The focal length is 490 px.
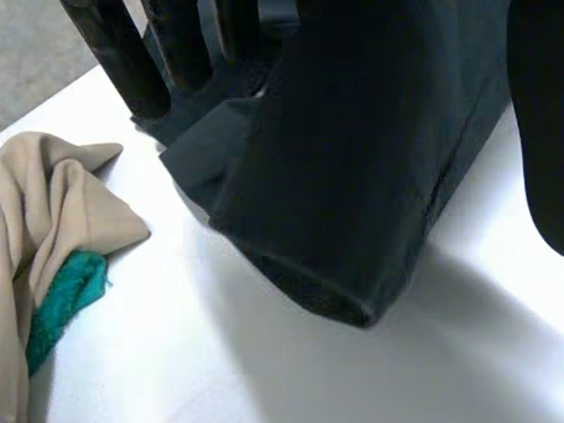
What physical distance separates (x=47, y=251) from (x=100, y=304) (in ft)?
0.156

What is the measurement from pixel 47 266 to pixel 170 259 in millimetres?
65

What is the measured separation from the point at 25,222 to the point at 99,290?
61mm

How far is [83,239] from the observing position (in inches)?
10.69

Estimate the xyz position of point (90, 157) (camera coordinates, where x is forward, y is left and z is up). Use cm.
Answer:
(35.0, 13.3, 3.8)

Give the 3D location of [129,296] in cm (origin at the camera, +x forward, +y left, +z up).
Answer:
(25.1, 7.6, -4.2)

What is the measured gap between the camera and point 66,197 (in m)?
0.297

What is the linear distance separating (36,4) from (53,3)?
0.018 meters

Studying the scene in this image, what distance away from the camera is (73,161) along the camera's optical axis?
1.033 ft

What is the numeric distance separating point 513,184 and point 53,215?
9.66 inches

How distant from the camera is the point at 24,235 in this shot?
275 millimetres

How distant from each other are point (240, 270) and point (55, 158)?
0.157 metres

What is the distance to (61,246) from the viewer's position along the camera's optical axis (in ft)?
0.890

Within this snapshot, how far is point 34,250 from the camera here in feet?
0.903

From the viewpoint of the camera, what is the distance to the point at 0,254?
25.8 cm

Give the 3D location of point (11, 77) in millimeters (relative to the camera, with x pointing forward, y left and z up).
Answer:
(597, 319, 160)

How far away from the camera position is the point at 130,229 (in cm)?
28.4

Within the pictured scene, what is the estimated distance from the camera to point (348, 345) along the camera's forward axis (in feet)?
0.584
